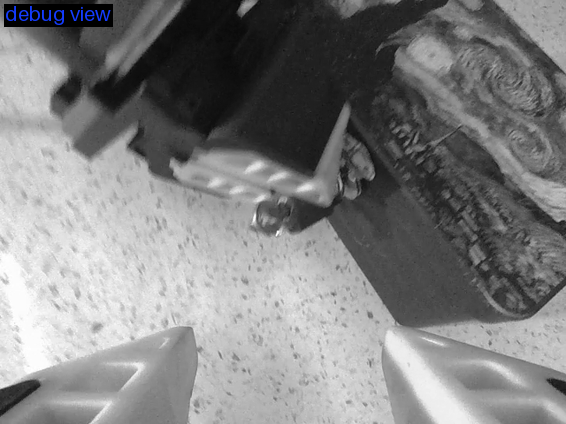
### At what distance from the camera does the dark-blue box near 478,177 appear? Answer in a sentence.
Along the camera's viewing axis, the dark-blue box near 478,177 is 142 millimetres out.

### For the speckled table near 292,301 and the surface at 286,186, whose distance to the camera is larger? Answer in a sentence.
Between the speckled table near 292,301 and the surface at 286,186, the one lying at greater depth is the speckled table near 292,301.

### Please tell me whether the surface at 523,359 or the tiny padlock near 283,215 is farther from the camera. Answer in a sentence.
Of the two, the surface at 523,359 and the tiny padlock near 283,215, the farther is the surface at 523,359.

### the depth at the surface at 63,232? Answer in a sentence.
The distance from the camera to the surface at 63,232 is 174 millimetres.

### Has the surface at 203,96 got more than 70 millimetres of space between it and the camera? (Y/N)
Y

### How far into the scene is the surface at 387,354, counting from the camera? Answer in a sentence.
The estimated depth of the surface at 387,354 from the camera is 90 millimetres.

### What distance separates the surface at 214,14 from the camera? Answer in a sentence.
The image puts the surface at 214,14 at a depth of 94 millimetres.

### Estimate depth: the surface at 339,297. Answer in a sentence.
The scene depth at the surface at 339,297 is 190 millimetres.

